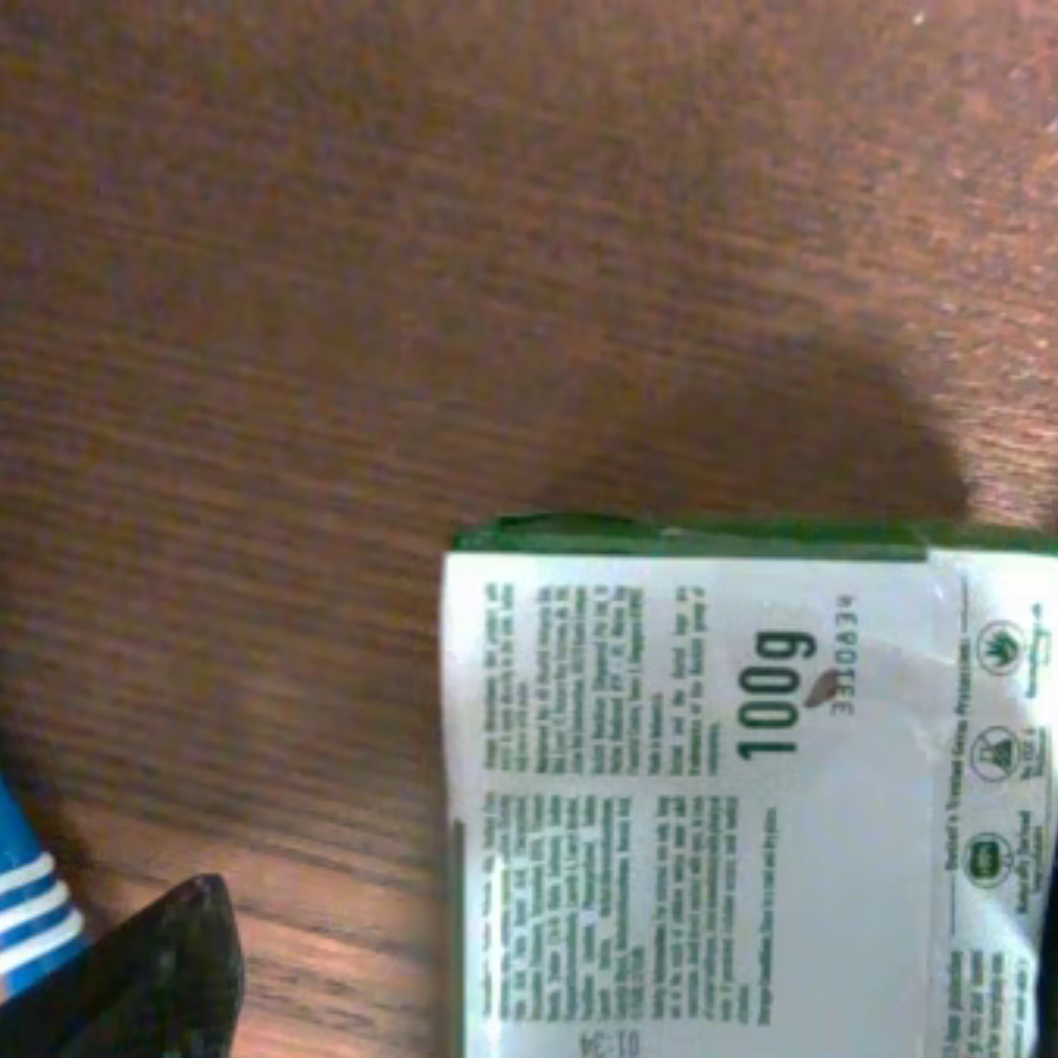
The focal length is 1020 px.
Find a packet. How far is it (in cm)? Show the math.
Location: (759, 699)
Edges: (452, 821), (1056, 821)
Span in pixels = 1056 - 452 = 604 px
Real span ≈ 5.0 cm
Depth = focal length · real span / span in pixels = 1020 · 5.0 / 604 = 8.4 cm
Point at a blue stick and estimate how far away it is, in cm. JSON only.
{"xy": [32, 924], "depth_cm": 10.4}
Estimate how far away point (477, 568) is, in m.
0.082
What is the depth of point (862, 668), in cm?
8.3
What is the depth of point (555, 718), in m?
0.082
